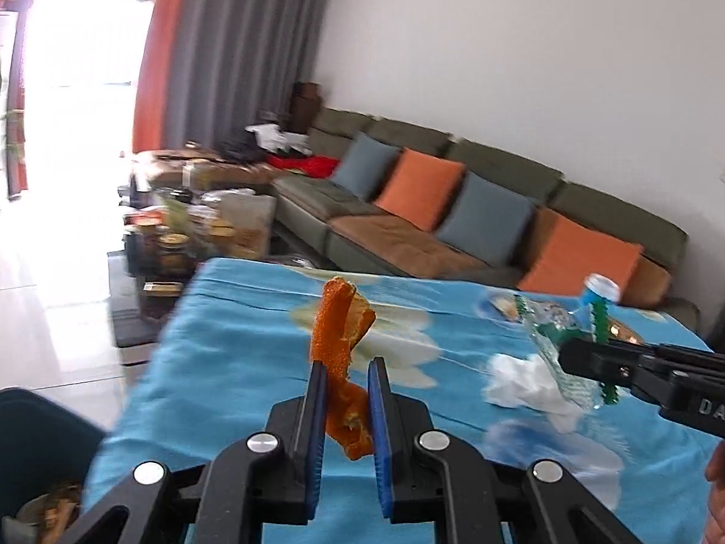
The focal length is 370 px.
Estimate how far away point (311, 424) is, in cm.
8.7
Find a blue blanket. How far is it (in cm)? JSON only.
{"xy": [191, 410], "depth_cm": 23.3}
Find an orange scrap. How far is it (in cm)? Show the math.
Pixel: (343, 317)
Opposite edges: (340, 444), (343, 279)
Size in the image = √((343 - 340)² + (444 - 279)²) = 165 px
Actual size ≈ 5.9 cm
Distance from the camera = focal length × actual size / size in the image = 370 × 5.9 / 165 = 13.2 cm
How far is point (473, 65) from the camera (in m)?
2.04
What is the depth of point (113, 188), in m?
2.87
